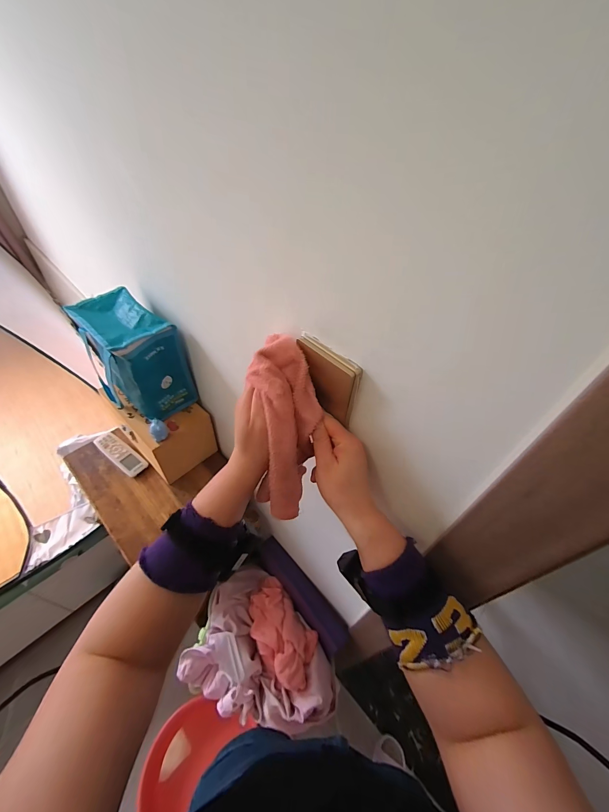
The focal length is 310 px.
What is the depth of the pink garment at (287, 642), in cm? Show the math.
Edges: (249, 597), (307, 677)
Physical size ≈ 24.9 cm
Size in the image = √((307 - 249)² + (677 - 597)²) = 99 px
Distance = focal length × physical size / size in the image = 310 × 24.9 / 99 = 78.0 cm
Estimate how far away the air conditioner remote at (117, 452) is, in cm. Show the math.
Edges: (99, 435), (141, 472)
Physical size ≈ 14.5 cm
Size in the image = √((141 - 99)² + (472 - 435)²) = 56 px
Distance = focal length × physical size / size in the image = 310 × 14.5 / 56 = 80.3 cm
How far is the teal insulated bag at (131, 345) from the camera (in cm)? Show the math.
Edges: (106, 292), (170, 417)
Physical size ≈ 30.7 cm
Size in the image = √((170 - 106)² + (417 - 292)²) = 140 px
Distance = focal length × physical size / size in the image = 310 × 30.7 / 140 = 68.0 cm
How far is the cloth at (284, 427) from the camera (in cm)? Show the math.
Edges: (278, 334), (293, 519)
Physical size ≈ 20.9 cm
Size in the image = √((293 - 278)² + (519 - 334)²) = 186 px
Distance = focal length × physical size / size in the image = 310 × 20.9 / 186 = 34.8 cm
